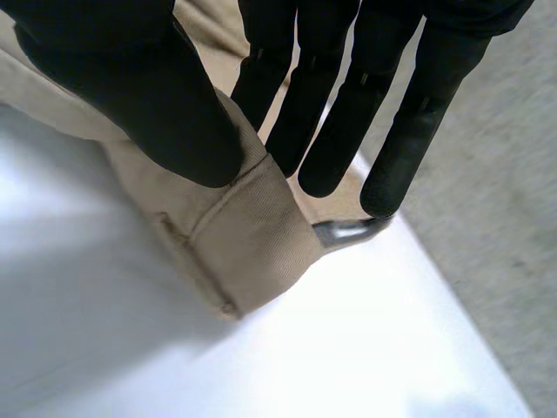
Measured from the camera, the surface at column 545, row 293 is 0.502 metres away.
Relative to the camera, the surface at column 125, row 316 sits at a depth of 0.152 metres.
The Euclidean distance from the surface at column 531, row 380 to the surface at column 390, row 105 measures 0.488 metres.
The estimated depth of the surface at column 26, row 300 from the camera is 0.130 metres.
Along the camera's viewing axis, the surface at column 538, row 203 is 0.496 metres out.
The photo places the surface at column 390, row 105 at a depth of 0.594 metres.
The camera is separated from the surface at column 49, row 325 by 0.130 metres.
